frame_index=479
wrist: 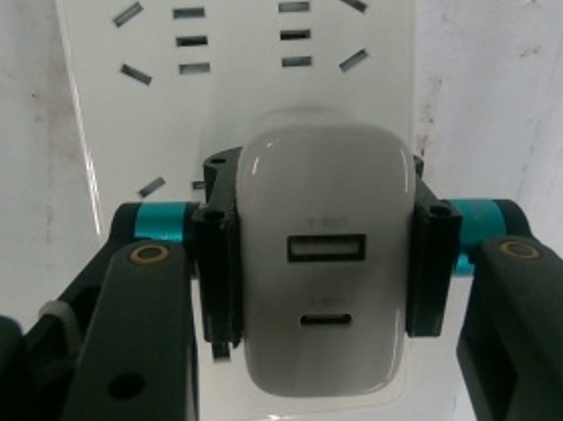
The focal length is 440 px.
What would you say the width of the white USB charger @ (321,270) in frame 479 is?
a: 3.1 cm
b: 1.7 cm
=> a
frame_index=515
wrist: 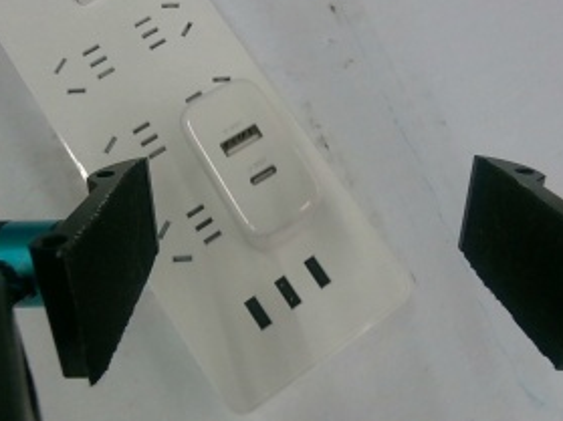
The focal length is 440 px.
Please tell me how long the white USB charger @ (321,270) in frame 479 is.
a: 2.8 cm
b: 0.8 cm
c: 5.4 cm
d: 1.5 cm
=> c
